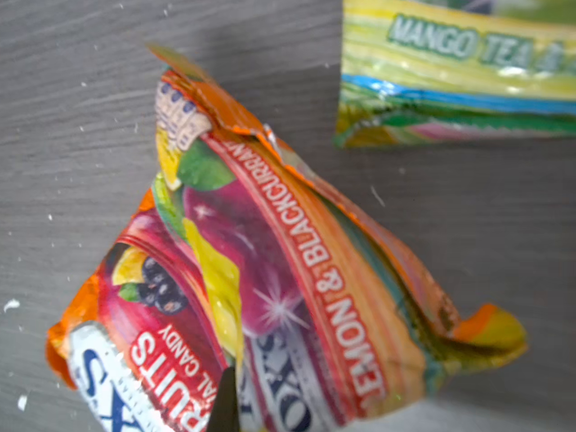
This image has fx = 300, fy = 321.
Numbering the items starting from the image's right edge, which gets number 1, the orange-red snack packet at (185, 303) or the green packet at (488, 48)?
The green packet
A person stands across from the camera looking straight at it. To that person, is the green packet at (488, 48) on the right or left side of the orange-red snack packet at (185, 303)?
Left
